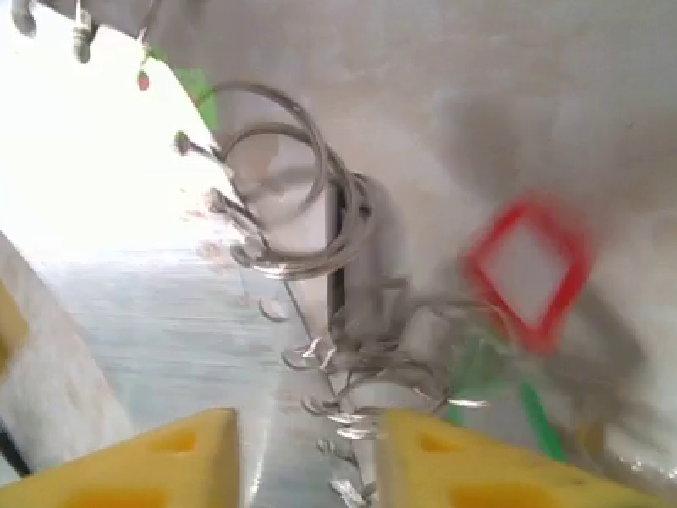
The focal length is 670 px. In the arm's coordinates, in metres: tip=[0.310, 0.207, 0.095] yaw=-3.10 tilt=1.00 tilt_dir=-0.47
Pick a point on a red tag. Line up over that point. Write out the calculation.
Red tag: pixel (528, 266)
Spot straight below the gripper: (614, 347)
Offset right in the picture ≈ -0.021 m
Offset up in the picture ≈ 0.016 m
Picture right, in the arm's axes = (cos(yaw), sin(yaw)) = (cos(-3.10), sin(-3.10)) = (-0.999, -0.042)
Picture up, in the arm's axes = (-sin(yaw), cos(yaw)) = (0.042, -0.999)
Move = offset right × picture right + offset up × picture up = -0.021 × (-0.999, -0.042) + 0.016 × (0.042, -0.999) = (0.022, -0.015) m
New position = tip + move = (0.310, 0.207) + (0.022, -0.015) = (0.332, 0.192) m
Length of the move = √(0.022² + (-0.015)²) = 0.027 m
Already lined up (within 0.02 m)? 0.027 ≥ 0.02, so no
